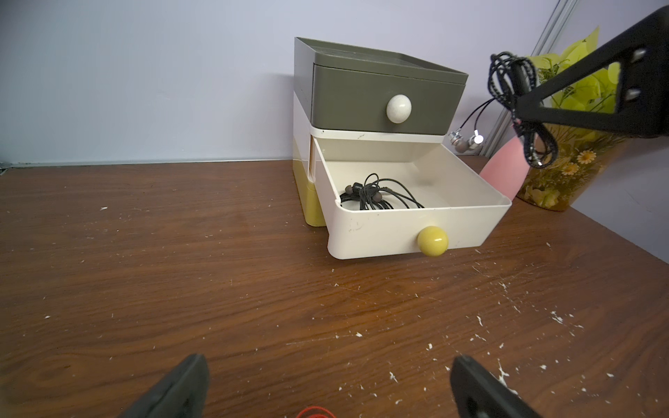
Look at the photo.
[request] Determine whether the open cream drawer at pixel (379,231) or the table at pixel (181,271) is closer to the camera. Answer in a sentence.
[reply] Comparing the open cream drawer at pixel (379,231) and the table at pixel (181,271), the smaller distance from the camera belongs to the open cream drawer.
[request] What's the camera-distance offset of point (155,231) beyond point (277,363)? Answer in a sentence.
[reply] Compared with point (277,363), point (155,231) is farther from the lens by 10.7 centimeters.
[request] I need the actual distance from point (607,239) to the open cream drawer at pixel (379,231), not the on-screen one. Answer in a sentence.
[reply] Going straight from point (607,239) to the open cream drawer at pixel (379,231) covers 59.3 centimeters.
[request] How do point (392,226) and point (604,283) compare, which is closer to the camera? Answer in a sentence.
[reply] For point (392,226) versus point (604,283), closer to the camera is point (392,226).
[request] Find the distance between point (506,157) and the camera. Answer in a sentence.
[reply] Along the camera's viewing axis, point (506,157) is 47.4 centimeters out.
